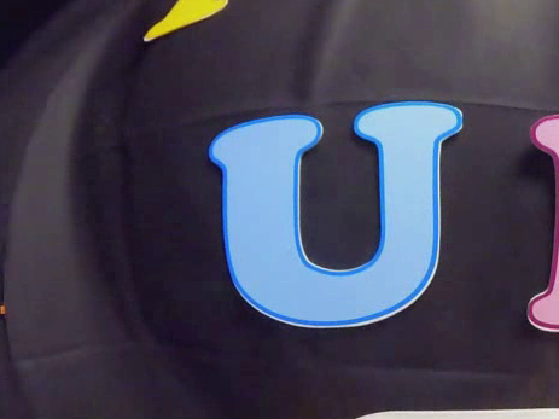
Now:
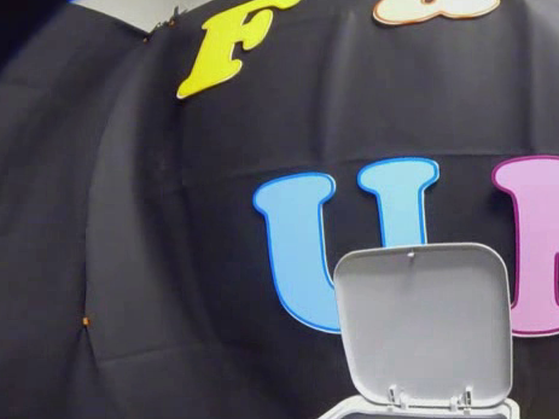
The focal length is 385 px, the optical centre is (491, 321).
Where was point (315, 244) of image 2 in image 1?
[287, 205]
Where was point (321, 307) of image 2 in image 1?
[288, 290]
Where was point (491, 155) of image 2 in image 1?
[528, 109]
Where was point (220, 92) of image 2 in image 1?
[194, 30]
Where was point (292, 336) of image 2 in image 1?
[245, 331]
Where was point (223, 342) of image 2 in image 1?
[160, 340]
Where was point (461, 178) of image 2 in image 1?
[487, 136]
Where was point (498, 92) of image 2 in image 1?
[538, 42]
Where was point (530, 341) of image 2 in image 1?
out of view
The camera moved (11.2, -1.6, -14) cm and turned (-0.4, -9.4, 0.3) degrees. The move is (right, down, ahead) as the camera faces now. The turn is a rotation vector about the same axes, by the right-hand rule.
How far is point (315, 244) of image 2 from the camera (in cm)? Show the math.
Same point in image 1: (287, 205)
Lens distortion: too large to triangulate
Estimated depth ≈ 58.5 cm
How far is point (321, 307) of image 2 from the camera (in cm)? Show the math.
Same point in image 1: (288, 290)
Lens distortion: too large to triangulate
Estimated depth ≈ 62.1 cm
